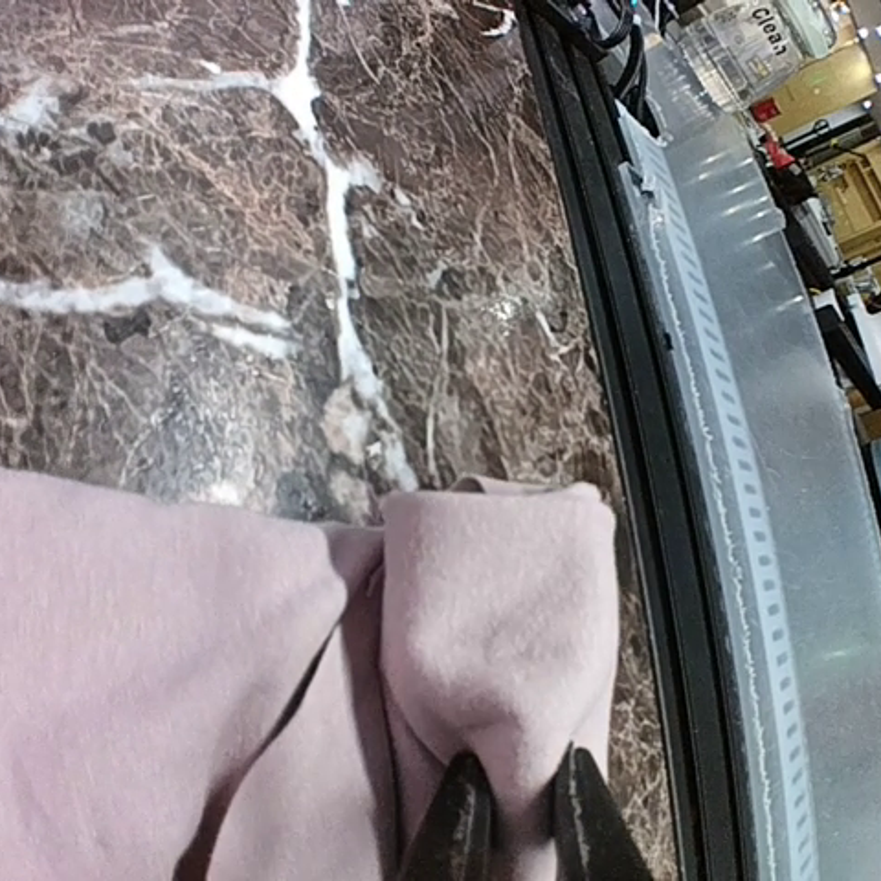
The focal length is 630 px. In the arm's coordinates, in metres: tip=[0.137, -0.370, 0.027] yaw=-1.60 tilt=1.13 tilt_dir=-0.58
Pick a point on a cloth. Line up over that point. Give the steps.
Cloth: at (186, 689)
Where the gripper would land: (438, 771)
Error right in the image: about -0.051 m
Error up in the image: about 0.011 m
Image right, in the arm's axes = (cos(yaw), sin(yaw)) = (cos(-1.60), sin(-1.60)) = (-0.029, -1.000)
Image up, in the arm's axes = (-sin(yaw), cos(yaw)) = (1.000, -0.029)
Move = error right * image right + error up * image up = -0.051 * (-0.029, -1.000) + 0.011 * (1.000, -0.029) = (0.012, 0.051) m
New position = tip + move = (0.137, -0.370) + (0.012, 0.051) = (0.149, -0.319) m
Length of the move = sqrt(0.012^2 + 0.051^2) = 0.052 m
Lined up already (within 0.02 m)? 0.052 >= 0.02, so no
